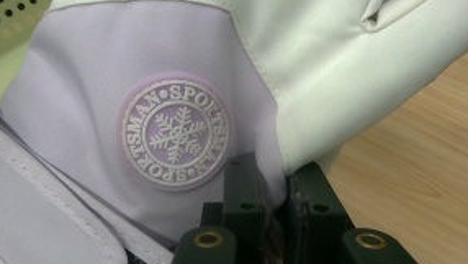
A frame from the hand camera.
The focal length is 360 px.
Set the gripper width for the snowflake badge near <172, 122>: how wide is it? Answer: 2.6 cm
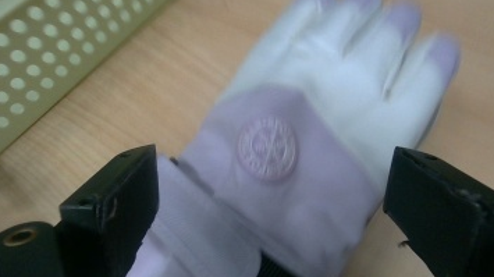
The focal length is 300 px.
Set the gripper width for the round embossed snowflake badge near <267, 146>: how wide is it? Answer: 2.6 cm
